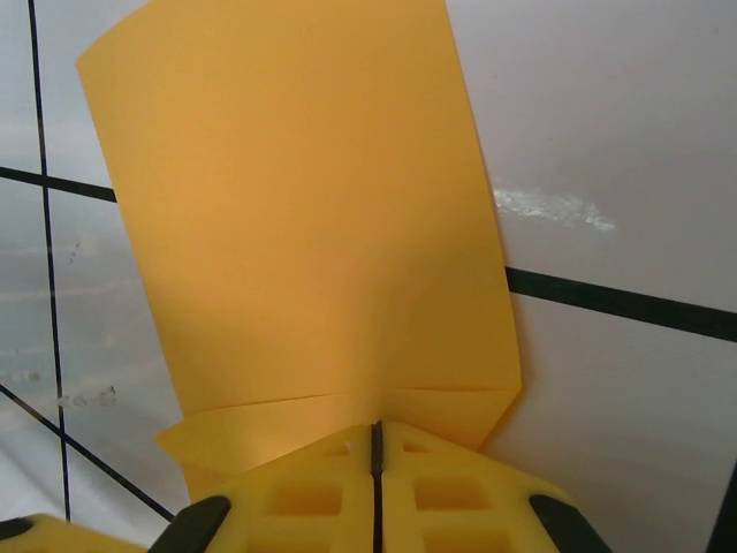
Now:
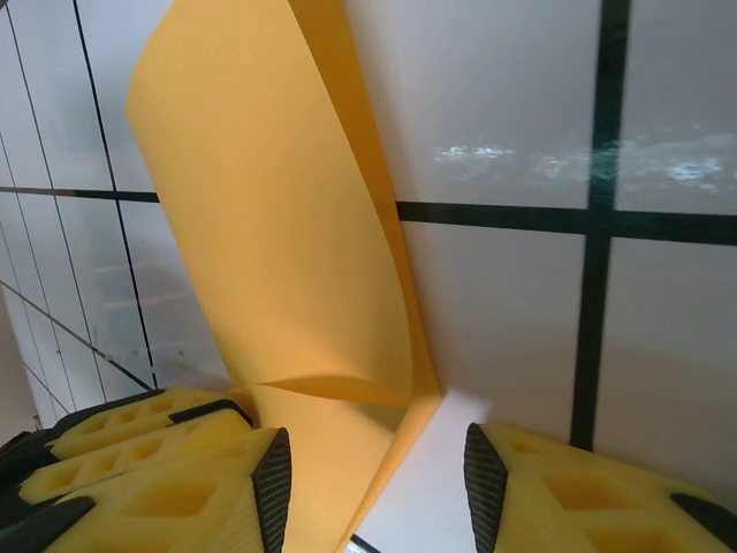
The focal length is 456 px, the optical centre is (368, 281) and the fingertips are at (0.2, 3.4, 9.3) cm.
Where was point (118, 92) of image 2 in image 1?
[73, 42]
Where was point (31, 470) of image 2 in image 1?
out of view
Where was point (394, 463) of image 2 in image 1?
out of view
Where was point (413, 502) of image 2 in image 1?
out of view
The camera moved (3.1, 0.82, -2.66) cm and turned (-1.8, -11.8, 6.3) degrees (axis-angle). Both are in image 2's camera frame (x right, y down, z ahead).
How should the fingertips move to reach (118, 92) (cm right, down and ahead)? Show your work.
In image 1: (73, 42)
Lens distortion: small
With the camera's turn undone = (73, 42) rotated by (1.8, 11.8, -6.3) degrees = (167, 76)
Parallax in x = 167 - 118 = 49 px
Pixels from centre = 167 - 368 = -201 px
Depth = (focal length * move right - pixels from centre * move ahead) / parallax = (456 * 3.1 - (-201) * (-2.66)) / 49 = (1413.6 - 534.66) / 49 = 878.94 / 49 = 17.9 cm
Right of the camera = (x - centre x) * depth / focal length = (118 - 368) * 17.9 / 456 = -9.8 cm
Down from the camera = (y - centre y) * depth / focal length = (92 - 281) * 17.9 / 456 = -7.4 cm
Offset = (right, down, depth) - fingertips = (-9.8, -7.4, 17.9) - (0.2, 3.4, 9.3) = (-10.0, -10.8, 8.6) cm
Between the fingers? no
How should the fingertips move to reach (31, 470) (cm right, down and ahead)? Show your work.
In image 1: out of view, so can't triangulate
Depth by eye: about 14.6 cm
Right of the camera = (x - centre x) * depth / focal length = (31 - 368) * 14.6 / 456 = -10.8 cm
Down from the camera = (y - centre y) * depth / focal length = (470 - 281) * 14.6 / 456 = 6.1 cm
Offset = (right, down, depth) - fingertips = (-10.8, 6.1, 14.6) - (0.2, 3.4, 9.3) = (-11.0, 2.7, 5.3) cm
Between the fingers? no
